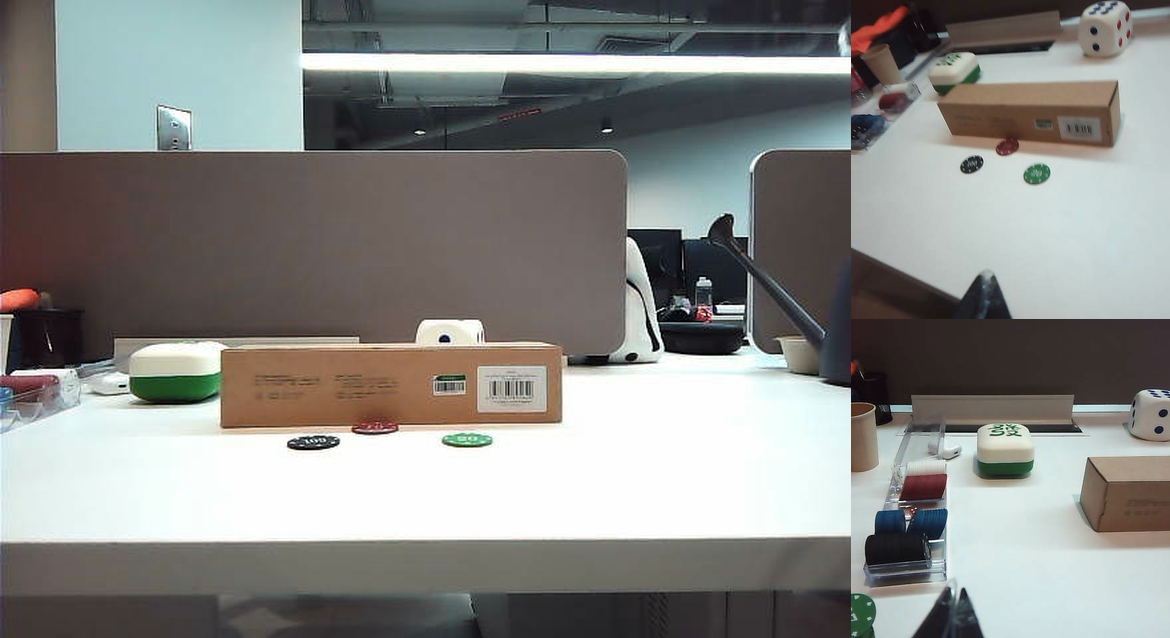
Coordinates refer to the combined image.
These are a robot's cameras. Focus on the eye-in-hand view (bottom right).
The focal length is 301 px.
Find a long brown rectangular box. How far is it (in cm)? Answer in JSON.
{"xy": [1137, 493], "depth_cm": 32.8}
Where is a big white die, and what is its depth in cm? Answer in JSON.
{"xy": [1157, 414], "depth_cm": 55.6}
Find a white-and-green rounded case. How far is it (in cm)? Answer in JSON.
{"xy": [1006, 448], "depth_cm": 43.4}
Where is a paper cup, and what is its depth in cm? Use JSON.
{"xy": [852, 435], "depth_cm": 44.8}
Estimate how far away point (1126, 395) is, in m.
0.71
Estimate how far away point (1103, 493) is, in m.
0.33
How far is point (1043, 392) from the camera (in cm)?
70.8
